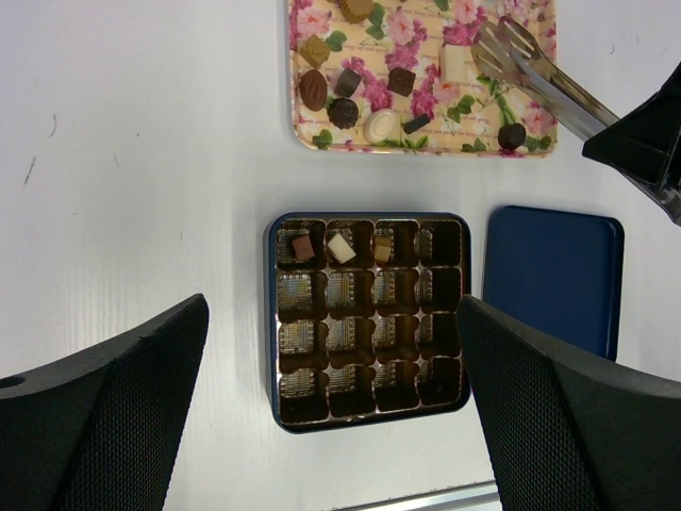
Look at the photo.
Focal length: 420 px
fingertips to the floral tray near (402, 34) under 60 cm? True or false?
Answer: True.
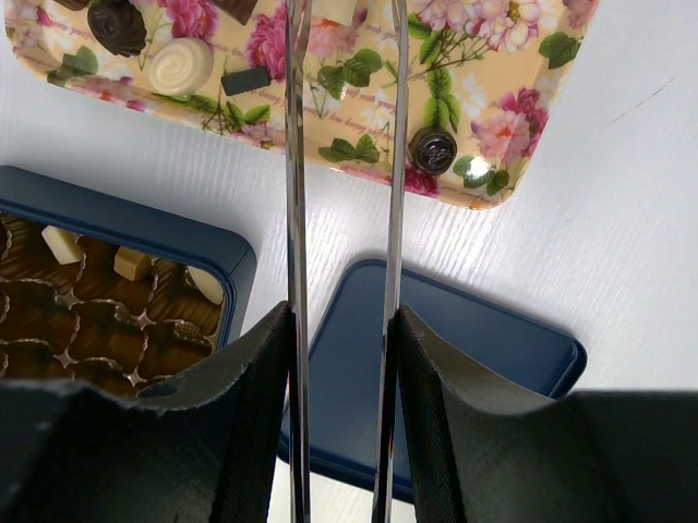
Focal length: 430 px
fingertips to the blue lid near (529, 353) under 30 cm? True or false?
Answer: True.
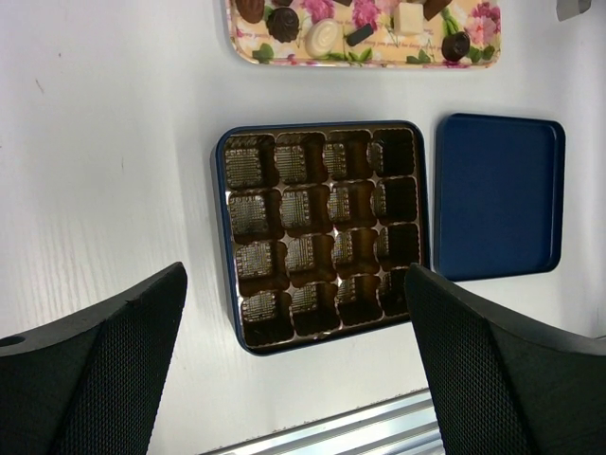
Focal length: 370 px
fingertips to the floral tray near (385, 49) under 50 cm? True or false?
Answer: True.
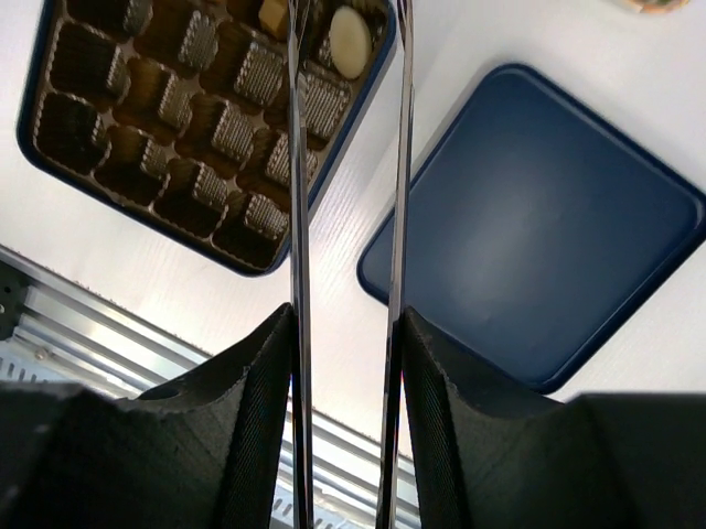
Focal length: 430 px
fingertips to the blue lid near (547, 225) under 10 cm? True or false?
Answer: False.
